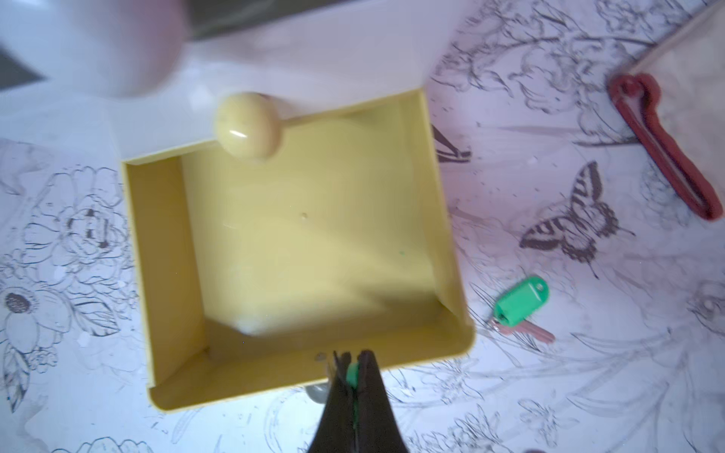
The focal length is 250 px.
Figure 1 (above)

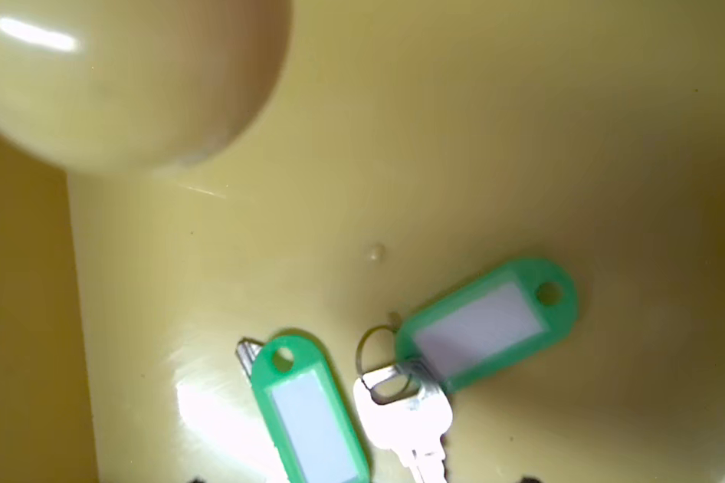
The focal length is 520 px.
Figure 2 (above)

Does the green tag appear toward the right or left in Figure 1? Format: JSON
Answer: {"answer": "right"}
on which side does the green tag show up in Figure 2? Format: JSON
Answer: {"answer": "right"}
